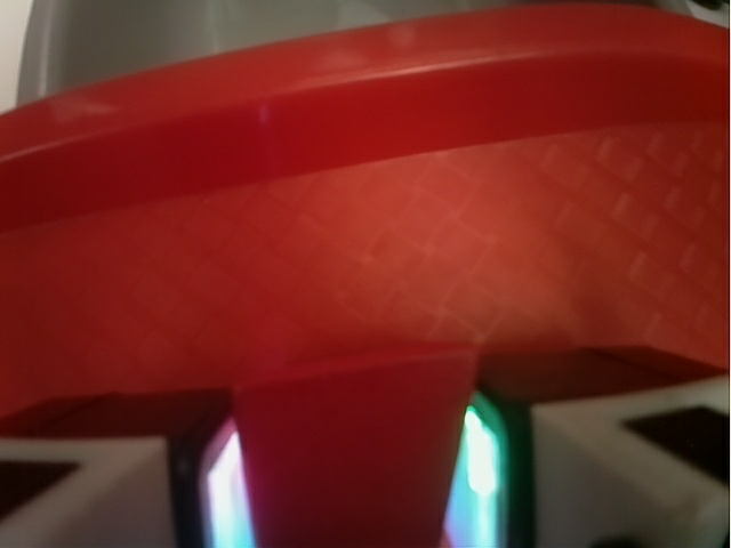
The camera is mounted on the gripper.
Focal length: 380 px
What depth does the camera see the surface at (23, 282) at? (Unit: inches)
3.2 in.
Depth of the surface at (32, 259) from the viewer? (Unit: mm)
Its depth is about 82 mm.
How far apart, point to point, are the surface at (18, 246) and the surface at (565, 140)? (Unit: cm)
My estimate is 12.8 cm.
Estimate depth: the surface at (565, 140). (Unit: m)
0.082 m from the camera.
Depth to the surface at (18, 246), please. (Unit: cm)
The surface at (18, 246) sits about 8.2 cm away.
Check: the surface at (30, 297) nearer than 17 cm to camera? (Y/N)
Y
